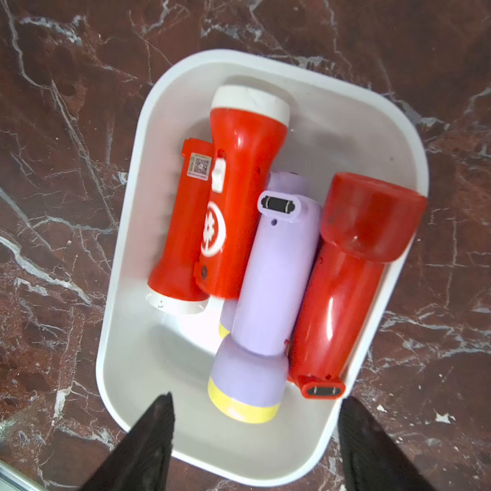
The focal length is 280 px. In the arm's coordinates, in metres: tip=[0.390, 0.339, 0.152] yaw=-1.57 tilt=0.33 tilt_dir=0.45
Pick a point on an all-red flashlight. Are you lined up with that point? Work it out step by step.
All-red flashlight: pixel (342, 295)
Spot straight below the gripper: (272, 325)
Error right in the picture ≈ 0.037 m
Error up in the picture ≈ 0.018 m
Picture right, in the arm's axes = (cos(yaw), sin(yaw)) = (cos(-1.57), sin(-1.57)) = (0.001, -1.000)
Picture up, in the arm's axes = (-sin(yaw), cos(yaw)) = (1.000, 0.001)
Move = error right × picture right + error up × picture up = 0.037 × (0.001, -1.000) + 0.018 × (1.000, 0.001) = (0.018, -0.037) m
Target = tip + move = (0.390, 0.339) + (0.018, -0.037) = (0.408, 0.302) m
Length of the move = √(0.018² + (-0.037)²) = 0.041 m
Lined up (within 0.02 m)? 0.041 ≥ 0.02, so no
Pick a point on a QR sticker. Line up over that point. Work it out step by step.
QR sticker: pixel (200, 167)
Spot straight below the gripper: (272, 325)
Error right in the picture ≈ -0.055 m
Error up in the picture ≈ 0.085 m
Picture right, in the arm's axes = (cos(yaw), sin(yaw)) = (cos(-1.57), sin(-1.57)) = (0.001, -1.000)
Picture up, in the arm's axes = (-sin(yaw), cos(yaw)) = (1.000, 0.001)
Move = error right × picture right + error up × picture up = -0.055 × (0.001, -1.000) + 0.085 × (1.000, 0.001) = (0.085, 0.055) m
Target = tip + move = (0.390, 0.339) + (0.085, 0.055) = (0.475, 0.394) m
Length of the move = √(0.085² + 0.055²) = 0.101 m
Already lined up (within 0.02 m)? 0.101 ≥ 0.02, so no
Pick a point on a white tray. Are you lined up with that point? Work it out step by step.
White tray: pixel (141, 385)
Spot straight below the gripper: (272, 325)
Error right in the picture ≈ -0.109 m
Error up in the picture ≈ -0.075 m
Picture right, in the arm's axes = (cos(yaw), sin(yaw)) = (cos(-1.57), sin(-1.57)) = (0.001, -1.000)
Picture up, in the arm's axes = (-sin(yaw), cos(yaw)) = (1.000, 0.001)
Move = error right × picture right + error up × picture up = -0.109 × (0.001, -1.000) + (-0.075) × (1.000, 0.001) = (-0.075, 0.109) m
Target = tip + move = (0.390, 0.339) + (-0.075, 0.109) = (0.315, 0.448) m
Length of the move = √((-0.075)² + 0.109²) = 0.132 m
Lined up (within 0.02 m)? 0.132 ≥ 0.02, so no
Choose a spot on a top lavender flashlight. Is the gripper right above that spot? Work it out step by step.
Top lavender flashlight: pixel (276, 274)
Spot straight below the gripper: (272, 325)
Error right in the picture ≈ 0.001 m
Error up in the picture ≈ 0.027 m
Picture right, in the arm's axes = (cos(yaw), sin(yaw)) = (cos(-1.57), sin(-1.57)) = (0.001, -1.000)
Picture up, in the arm's axes = (-sin(yaw), cos(yaw)) = (1.000, 0.001)
Move = error right × picture right + error up × picture up = 0.001 × (0.001, -1.000) + 0.027 × (1.000, 0.001) = (0.027, -0.001) m
Target = tip + move = (0.390, 0.339) + (0.027, -0.001) = (0.417, 0.338) m
Length of the move = √(0.027² + (-0.001)²) = 0.027 m
Lined up (within 0.02 m)? 0.027 ≥ 0.02, so no
